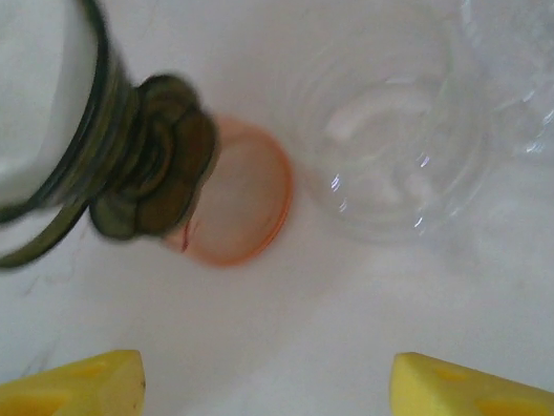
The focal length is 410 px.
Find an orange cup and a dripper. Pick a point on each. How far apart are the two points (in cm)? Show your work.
Orange cup: pixel (243, 208), depth ≈ 29.6 cm
Dripper: pixel (143, 156), depth ≈ 21.1 cm
Offset across the image ≈ 5.4 cm
Depth offset = 29.6 − 21.1 = 8.5 cm
Straight-line distance = √(offset across the image² + depth offset²) = √(5.4² + 8.5²) = 10.1 cm
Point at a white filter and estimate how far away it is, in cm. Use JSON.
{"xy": [1, 88], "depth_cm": 13.8}
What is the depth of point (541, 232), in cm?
20.9
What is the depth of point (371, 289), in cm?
24.4
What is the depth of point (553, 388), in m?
0.20
